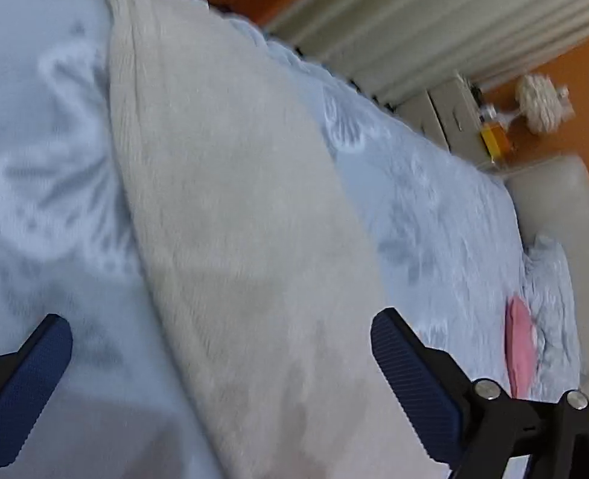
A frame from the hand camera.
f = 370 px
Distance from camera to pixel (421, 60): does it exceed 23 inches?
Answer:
yes
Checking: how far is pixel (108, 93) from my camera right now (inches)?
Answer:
4.8 inches
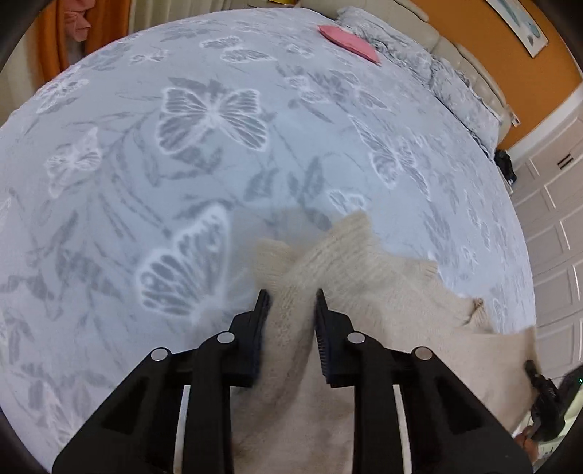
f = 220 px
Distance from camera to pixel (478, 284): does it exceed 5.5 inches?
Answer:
yes
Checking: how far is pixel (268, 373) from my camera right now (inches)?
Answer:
3.9 inches
